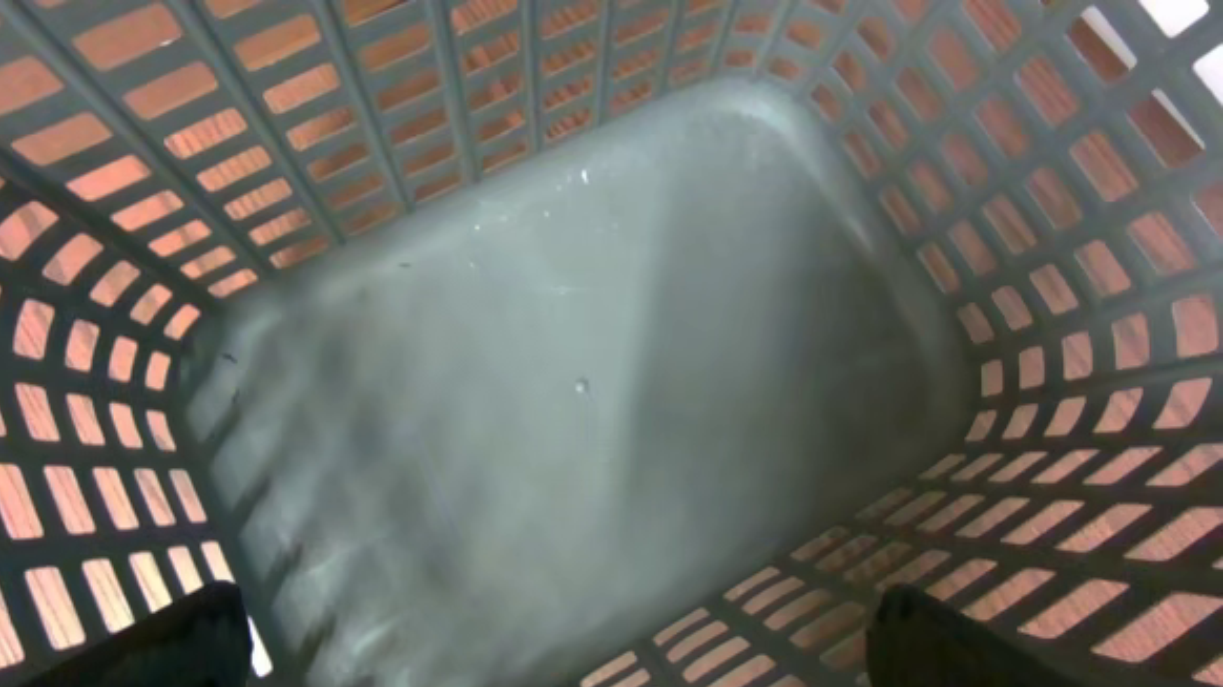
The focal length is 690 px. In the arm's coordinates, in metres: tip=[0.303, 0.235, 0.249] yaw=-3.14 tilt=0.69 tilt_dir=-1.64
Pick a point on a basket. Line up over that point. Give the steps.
Basket: at (572, 421)
Going straight down, the gripper lands at: (520, 564)
Gap right in the image ≈ 0.024 m
Gap up in the image ≈ 0.067 m
Image right, in the arm's axes = (cos(yaw), sin(yaw)) = (cos(-3.14), sin(-3.14)) = (-1.000, -0.002)
Image up, in the arm's axes = (-sin(yaw), cos(yaw)) = (0.002, -1.000)
Move = gap right * image right + gap up * image up = 0.024 * (-1.000, -0.002) + 0.067 * (0.002, -1.000) = (-0.024, -0.067) m
Goal = tip + move = (0.303, 0.235) + (-0.024, -0.067) = (0.279, 0.168) m
Length of the move = sqrt((-0.024)^2 + (-0.067)^2) = 0.071 m
Lined up before moving (within 0.02 m)? 0.071 >= 0.02, so no
